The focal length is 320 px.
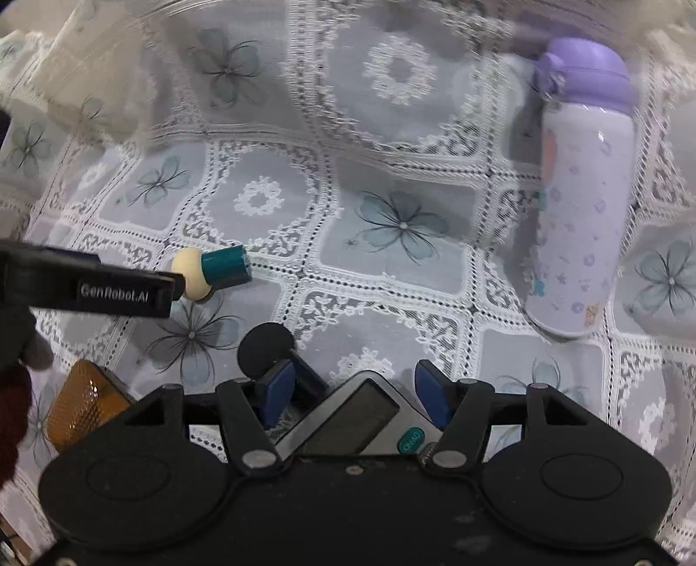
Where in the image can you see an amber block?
(83, 405)

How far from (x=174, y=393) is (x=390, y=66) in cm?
20.1

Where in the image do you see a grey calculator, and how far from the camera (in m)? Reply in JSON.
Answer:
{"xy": [353, 425], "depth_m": 0.162}

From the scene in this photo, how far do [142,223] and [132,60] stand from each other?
0.520ft

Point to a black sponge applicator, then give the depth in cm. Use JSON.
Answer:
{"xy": [266, 351], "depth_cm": 17.6}

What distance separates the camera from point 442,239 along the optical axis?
0.245 meters

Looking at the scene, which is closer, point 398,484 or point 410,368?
point 398,484

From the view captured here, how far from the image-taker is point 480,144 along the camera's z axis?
188 mm

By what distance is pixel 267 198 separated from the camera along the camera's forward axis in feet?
0.869

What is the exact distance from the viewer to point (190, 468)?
0.049 meters

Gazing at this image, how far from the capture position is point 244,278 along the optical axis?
22.0 centimetres

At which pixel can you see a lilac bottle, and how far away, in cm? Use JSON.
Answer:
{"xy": [583, 192], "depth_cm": 14.6}

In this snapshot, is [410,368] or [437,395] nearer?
[437,395]

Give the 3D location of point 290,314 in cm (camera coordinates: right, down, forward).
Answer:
(-4.5, 1.8, 21.7)

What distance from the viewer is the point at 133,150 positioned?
29.3 centimetres

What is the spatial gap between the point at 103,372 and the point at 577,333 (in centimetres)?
33.6

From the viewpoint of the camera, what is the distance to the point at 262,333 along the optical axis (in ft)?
0.587

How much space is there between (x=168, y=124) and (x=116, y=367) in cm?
22.7

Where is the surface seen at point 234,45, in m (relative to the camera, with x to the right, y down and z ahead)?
(-0.080, -0.159, 0.160)

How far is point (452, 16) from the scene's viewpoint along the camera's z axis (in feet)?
0.447

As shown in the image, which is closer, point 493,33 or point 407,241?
point 493,33
